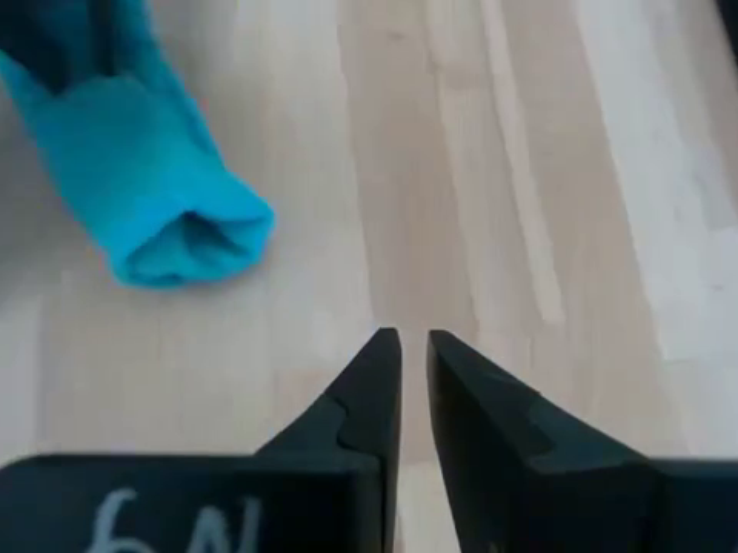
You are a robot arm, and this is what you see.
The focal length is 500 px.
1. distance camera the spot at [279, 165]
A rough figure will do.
The photo places the spot at [279, 165] at a depth of 0.23 m.
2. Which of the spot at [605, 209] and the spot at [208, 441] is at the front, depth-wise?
Of the spot at [208, 441] and the spot at [605, 209], the one nearer the lens is the spot at [208, 441].
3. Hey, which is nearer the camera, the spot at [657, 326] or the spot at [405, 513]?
Checking the spot at [657, 326] against the spot at [405, 513], the one with less depth is the spot at [405, 513].
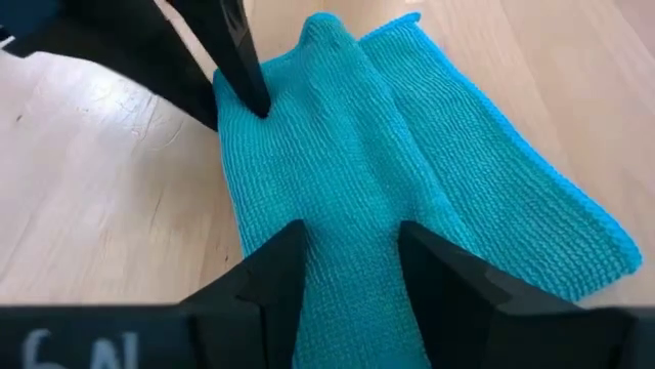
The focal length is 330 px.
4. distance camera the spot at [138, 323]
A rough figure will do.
The photo places the spot at [138, 323] at a depth of 0.03 m.
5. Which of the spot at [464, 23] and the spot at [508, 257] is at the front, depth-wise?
Of the spot at [508, 257] and the spot at [464, 23], the one nearer the lens is the spot at [508, 257].
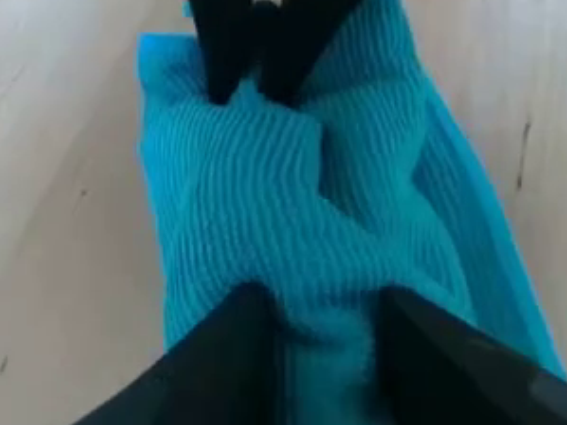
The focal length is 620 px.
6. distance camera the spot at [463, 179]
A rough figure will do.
The photo places the spot at [463, 179] at a depth of 0.15 m.
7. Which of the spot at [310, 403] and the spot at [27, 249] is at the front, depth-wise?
Of the spot at [27, 249] and the spot at [310, 403], the one nearer the lens is the spot at [310, 403].
